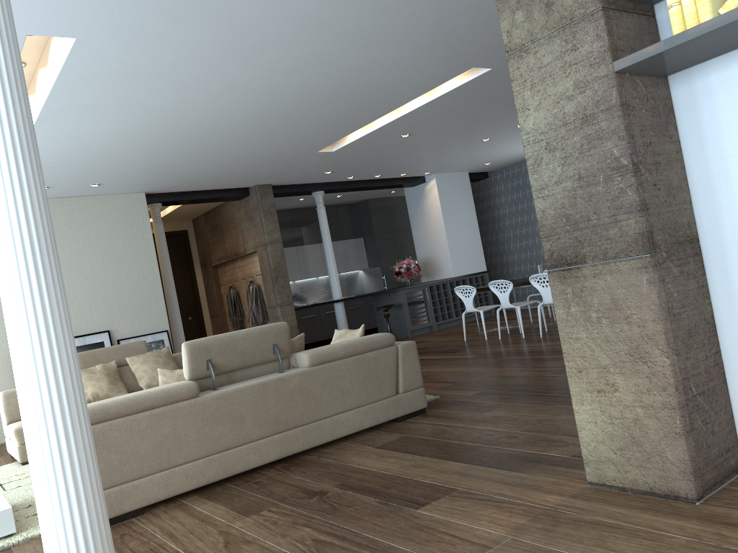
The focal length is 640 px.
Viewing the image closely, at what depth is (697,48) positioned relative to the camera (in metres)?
2.43

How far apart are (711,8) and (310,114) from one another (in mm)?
4959

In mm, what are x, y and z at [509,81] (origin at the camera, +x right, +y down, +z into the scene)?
(1543, -2135, 7001)

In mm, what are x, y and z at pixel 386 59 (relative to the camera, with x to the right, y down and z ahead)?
(154, -1894, 5572)

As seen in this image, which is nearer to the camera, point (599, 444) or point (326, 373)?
point (599, 444)

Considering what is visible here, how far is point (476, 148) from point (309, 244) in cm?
462

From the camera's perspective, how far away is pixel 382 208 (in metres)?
14.5

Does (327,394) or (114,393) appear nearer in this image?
(327,394)

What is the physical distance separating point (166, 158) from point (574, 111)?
5.84 meters

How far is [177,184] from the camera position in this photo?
910 cm

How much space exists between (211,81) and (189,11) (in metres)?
1.30

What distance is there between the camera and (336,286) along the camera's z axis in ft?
37.3

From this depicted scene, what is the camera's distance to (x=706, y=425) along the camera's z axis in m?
2.62

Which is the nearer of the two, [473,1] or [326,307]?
[473,1]

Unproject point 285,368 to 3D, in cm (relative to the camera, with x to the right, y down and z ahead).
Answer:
(-62, 68, 470)

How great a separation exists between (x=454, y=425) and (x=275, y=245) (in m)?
6.34

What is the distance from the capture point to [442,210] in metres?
12.5

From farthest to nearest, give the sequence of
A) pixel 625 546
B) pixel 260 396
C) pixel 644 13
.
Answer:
pixel 260 396 → pixel 644 13 → pixel 625 546

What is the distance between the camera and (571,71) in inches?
106

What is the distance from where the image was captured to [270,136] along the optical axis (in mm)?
7414

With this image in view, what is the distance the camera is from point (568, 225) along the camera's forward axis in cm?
280

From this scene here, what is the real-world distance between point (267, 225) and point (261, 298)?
1.30 meters

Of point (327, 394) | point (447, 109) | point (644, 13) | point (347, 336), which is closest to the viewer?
point (644, 13)
